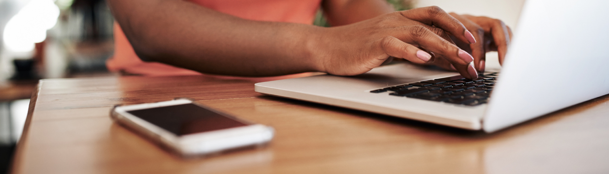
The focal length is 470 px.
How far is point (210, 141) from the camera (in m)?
0.32
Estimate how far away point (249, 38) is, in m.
0.76
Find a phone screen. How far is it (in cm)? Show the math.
Location: (186, 119)
Edges: (127, 112), (246, 124)
Apparent size = sqrt((246 - 127)**2 + (124 - 112)**2) = 120 px
Real size ~ 9.4 cm
Distance from the camera = focal length * real size / apparent size = 470 * 9.4 / 120 = 36.8 cm
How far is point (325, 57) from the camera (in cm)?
68.7
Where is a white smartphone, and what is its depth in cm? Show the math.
Location: (190, 127)
Edges: (110, 114), (271, 138)
Apparent size = sqrt((271 - 110)**2 + (138 - 114)**2) = 163 px
Real size ~ 12.0 cm
Distance from the camera = focal length * real size / apparent size = 470 * 12.0 / 163 = 34.6 cm
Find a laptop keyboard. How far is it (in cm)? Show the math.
Location: (447, 89)
Edges: (370, 92), (492, 88)
Apparent size = sqrt((492 - 370)**2 + (92 - 88)**2) = 122 px
Real size ~ 13.3 cm
Distance from the camera = focal length * real size / apparent size = 470 * 13.3 / 122 = 51.2 cm
